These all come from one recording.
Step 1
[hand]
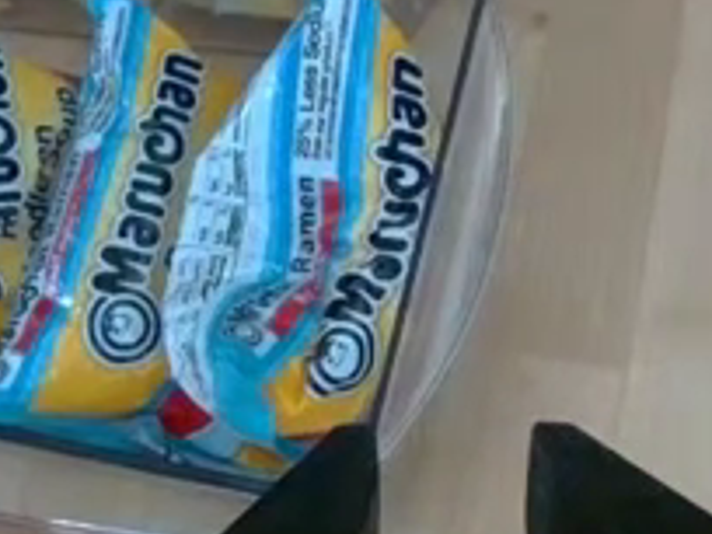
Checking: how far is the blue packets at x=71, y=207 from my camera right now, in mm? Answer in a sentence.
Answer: Seen from the camera, the blue packets at x=71, y=207 lie at a depth of 319 millimetres.
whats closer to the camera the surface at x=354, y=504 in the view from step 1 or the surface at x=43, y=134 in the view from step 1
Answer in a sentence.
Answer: Of the two, the surface at x=354, y=504 in the view from step 1 and the surface at x=43, y=134 in the view from step 1, the one nearest the camera is the surface at x=354, y=504 in the view from step 1.
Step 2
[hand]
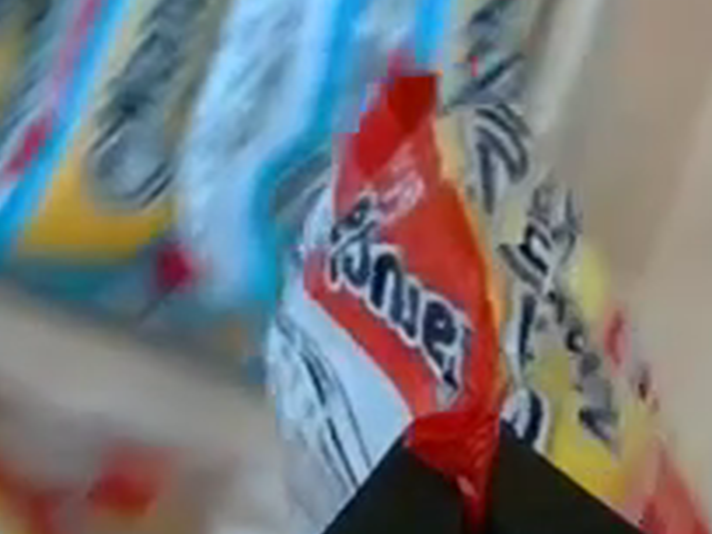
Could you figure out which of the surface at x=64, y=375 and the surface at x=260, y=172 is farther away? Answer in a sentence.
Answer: In terms of distance to the camera, between the surface at x=64, y=375 and the surface at x=260, y=172 the larger belongs to the surface at x=64, y=375.
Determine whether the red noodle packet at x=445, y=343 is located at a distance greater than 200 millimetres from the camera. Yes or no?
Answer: no
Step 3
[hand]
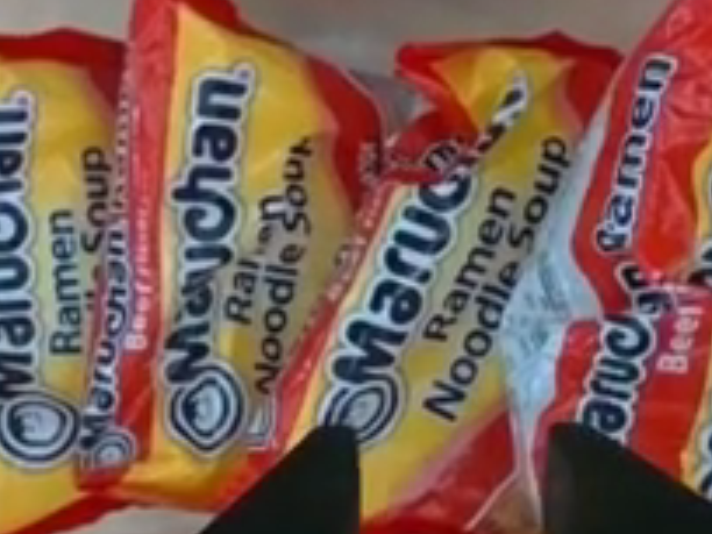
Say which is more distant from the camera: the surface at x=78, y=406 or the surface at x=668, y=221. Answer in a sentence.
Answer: Comparing how far the surface at x=78, y=406 and the surface at x=668, y=221 are from the camera, the farther is the surface at x=78, y=406.
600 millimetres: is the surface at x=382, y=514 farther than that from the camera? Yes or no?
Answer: no
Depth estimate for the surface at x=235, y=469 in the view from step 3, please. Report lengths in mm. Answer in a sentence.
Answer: The surface at x=235, y=469 in the view from step 3 sits 258 millimetres from the camera.
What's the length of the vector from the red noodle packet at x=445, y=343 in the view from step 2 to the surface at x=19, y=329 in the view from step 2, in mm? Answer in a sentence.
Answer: Measured point to point, the red noodle packet at x=445, y=343 in the view from step 2 and the surface at x=19, y=329 in the view from step 2 are 265 millimetres apart.
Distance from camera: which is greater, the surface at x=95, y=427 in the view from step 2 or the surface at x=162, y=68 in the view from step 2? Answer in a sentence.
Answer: Comparing the surface at x=95, y=427 in the view from step 2 with the surface at x=162, y=68 in the view from step 2, the object at greater depth is the surface at x=95, y=427 in the view from step 2.
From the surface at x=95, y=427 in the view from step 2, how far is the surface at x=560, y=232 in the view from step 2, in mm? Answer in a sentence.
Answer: The Euclidean distance from the surface at x=95, y=427 in the view from step 2 to the surface at x=560, y=232 in the view from step 2 measures 234 millimetres.
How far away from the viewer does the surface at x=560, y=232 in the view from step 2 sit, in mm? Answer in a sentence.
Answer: In camera coordinates, the surface at x=560, y=232 in the view from step 2 has a depth of 133 millimetres.
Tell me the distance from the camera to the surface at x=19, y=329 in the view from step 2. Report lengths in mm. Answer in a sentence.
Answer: Measured from the camera, the surface at x=19, y=329 in the view from step 2 is 347 millimetres away.
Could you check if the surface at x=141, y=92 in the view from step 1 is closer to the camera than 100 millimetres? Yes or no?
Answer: no
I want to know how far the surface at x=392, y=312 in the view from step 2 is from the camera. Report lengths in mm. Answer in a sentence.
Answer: The distance from the camera to the surface at x=392, y=312 in the view from step 2 is 113 millimetres.
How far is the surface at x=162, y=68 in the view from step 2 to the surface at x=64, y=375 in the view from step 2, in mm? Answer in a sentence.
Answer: The segment joining the surface at x=162, y=68 in the view from step 2 and the surface at x=64, y=375 in the view from step 2 has a length of 116 millimetres.
